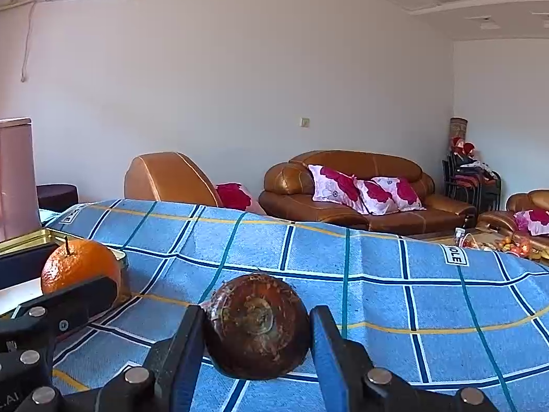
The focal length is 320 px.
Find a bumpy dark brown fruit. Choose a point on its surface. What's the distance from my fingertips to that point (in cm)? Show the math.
Where the fingertips would meet: pixel (257, 319), depth: about 12.9 cm
Bumpy dark brown fruit: pixel (258, 334), depth: about 10.8 cm
Forward = object depth - fingertip depth = 10.8 - 12.9 = -2.1 cm
Right of the fingertips: about 0.0 cm
Down from the fingertips: about -0.1 cm
Distance = sqrt(forward^2 + right^2 + down^2) = sqrt((-2.1)^2 + 0.0^2 + (-0.1)^2) = 2.1 cm
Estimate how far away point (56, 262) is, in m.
0.142
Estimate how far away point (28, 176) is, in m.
0.457
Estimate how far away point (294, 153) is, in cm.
292.0
